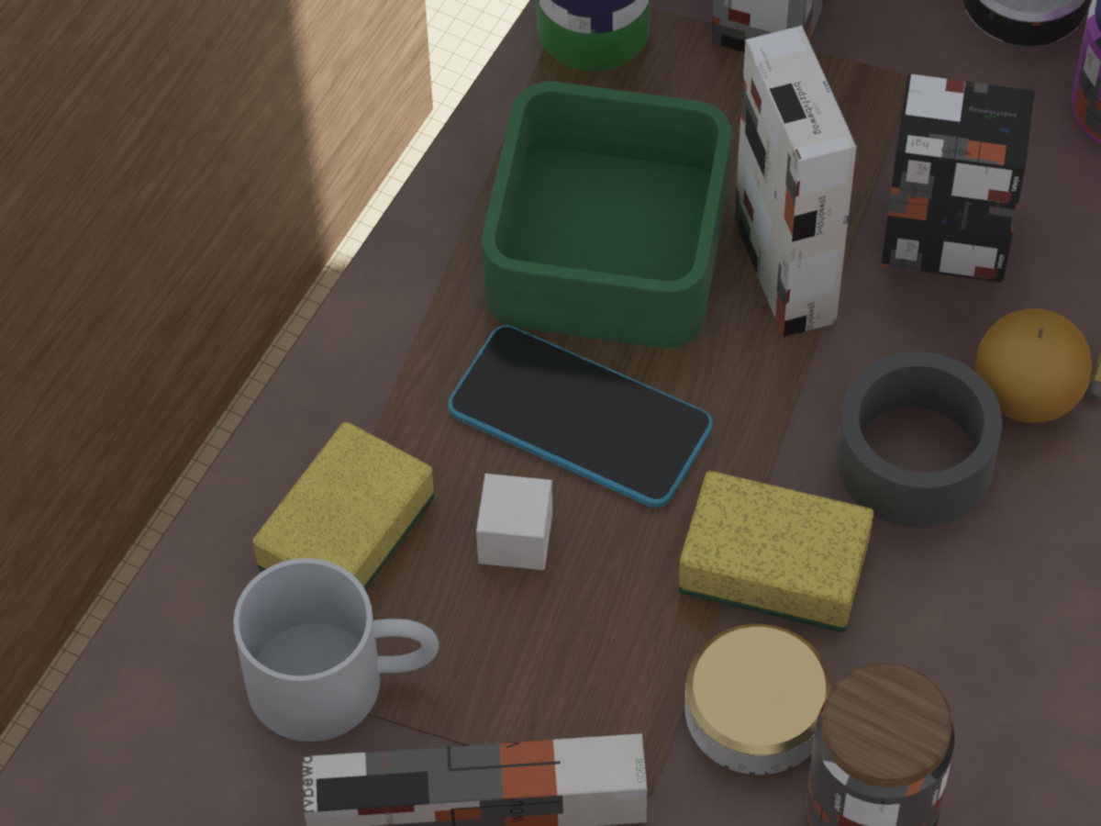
Input: depth from camera for pixel (949, 726)
Answer in cm. Leave out the unit.
Output: 170
Input: Using depth, how far is the sponge near (349, 507) from pixel (1062, 801) in cm? Leave out the unit.
Output: 46
Input: Find the depth of the sponge near (349, 507). Answer in cm. Leave out the unit.
Output: 189
Input: Any idea how far the box near (793, 180) is from pixel (995, 201) in cm? Leave out the unit.
Output: 16
Input: Distance of the box near (793, 180) from the lens in cm? Leave out the unit.
Output: 186
